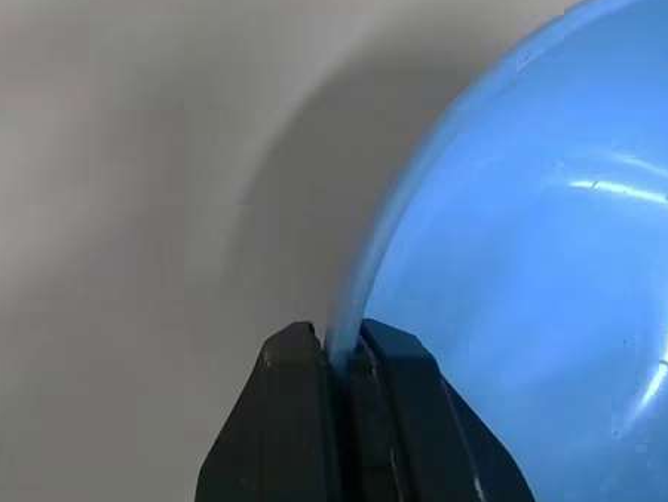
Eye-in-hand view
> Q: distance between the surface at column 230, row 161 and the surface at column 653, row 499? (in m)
Approx. 0.127 meters
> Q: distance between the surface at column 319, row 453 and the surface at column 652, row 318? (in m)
Approx. 0.109 meters
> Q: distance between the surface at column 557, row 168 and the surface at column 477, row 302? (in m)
Approx. 0.032 meters
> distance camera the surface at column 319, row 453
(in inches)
Approx. 2.5 inches
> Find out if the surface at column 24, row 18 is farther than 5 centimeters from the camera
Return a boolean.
True
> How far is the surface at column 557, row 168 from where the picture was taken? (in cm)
Approx. 12.8 centimeters
